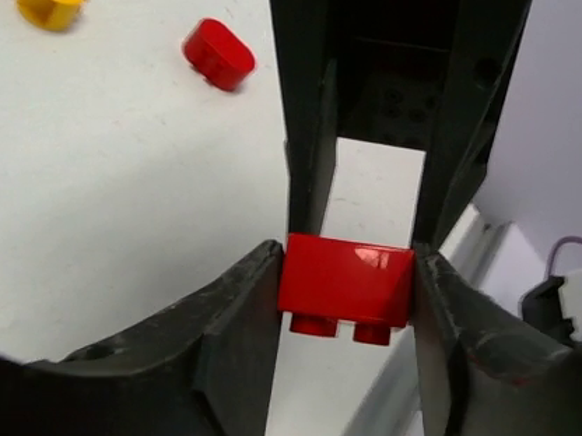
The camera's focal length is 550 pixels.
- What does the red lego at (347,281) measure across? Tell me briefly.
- 0.8 in wide.
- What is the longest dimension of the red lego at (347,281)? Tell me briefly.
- About 1.3 in.
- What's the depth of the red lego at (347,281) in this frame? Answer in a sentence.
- The depth is 5.4 in.
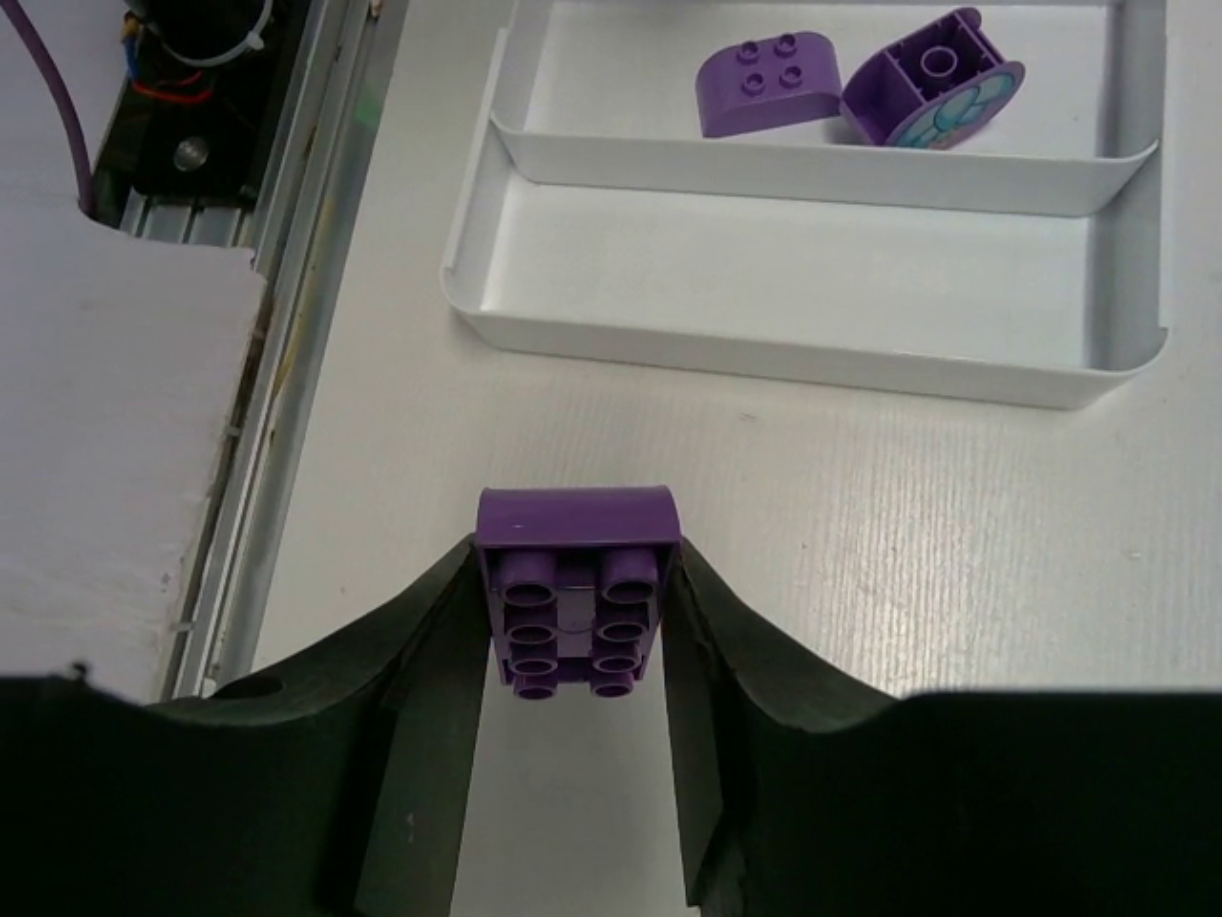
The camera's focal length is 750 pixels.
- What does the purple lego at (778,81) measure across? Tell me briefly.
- 1.4 in wide.
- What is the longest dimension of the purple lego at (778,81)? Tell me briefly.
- About 2.4 in.
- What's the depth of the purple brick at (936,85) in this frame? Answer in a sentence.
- The depth is 11.3 in.
